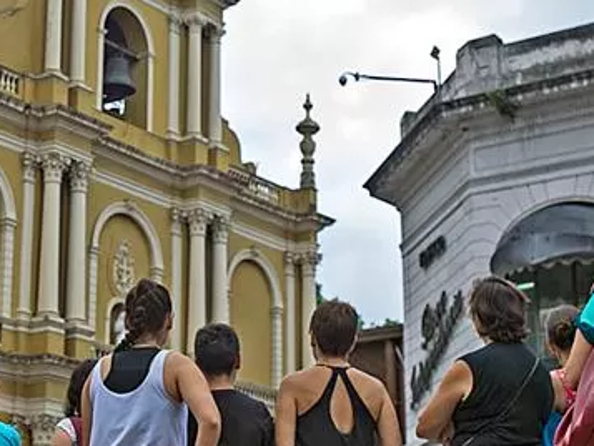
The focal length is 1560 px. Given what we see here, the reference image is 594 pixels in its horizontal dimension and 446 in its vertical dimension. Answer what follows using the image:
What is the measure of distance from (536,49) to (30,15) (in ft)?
53.9

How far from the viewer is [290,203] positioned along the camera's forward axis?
3960 cm

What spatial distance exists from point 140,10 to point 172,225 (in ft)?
16.6

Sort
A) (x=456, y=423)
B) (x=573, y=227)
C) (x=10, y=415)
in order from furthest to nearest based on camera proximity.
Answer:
(x=10, y=415)
(x=573, y=227)
(x=456, y=423)

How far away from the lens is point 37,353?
99.7ft

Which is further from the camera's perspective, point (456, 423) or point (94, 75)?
point (94, 75)

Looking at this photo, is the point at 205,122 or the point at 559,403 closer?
the point at 559,403

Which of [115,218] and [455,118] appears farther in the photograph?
[115,218]

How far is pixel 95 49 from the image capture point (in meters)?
34.2

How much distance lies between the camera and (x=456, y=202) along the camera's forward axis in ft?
64.3

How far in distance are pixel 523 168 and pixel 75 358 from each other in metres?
14.2

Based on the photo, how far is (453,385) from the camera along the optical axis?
22.0 ft

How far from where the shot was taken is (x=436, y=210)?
20.5 m

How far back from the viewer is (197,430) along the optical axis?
6706 millimetres

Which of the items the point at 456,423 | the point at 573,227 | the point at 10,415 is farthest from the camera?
the point at 10,415

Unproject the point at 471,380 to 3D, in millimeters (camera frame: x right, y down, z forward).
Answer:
(742, 667, 6725)

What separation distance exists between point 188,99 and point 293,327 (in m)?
6.48

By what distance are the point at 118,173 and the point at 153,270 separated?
228cm

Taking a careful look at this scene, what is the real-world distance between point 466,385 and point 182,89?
30554 millimetres

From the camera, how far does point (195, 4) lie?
37.2 m

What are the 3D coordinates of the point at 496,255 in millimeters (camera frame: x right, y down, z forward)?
(2356, 379, 18602)

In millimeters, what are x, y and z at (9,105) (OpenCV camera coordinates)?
(-5799, -2360, 31297)

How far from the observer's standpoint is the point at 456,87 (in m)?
19.7
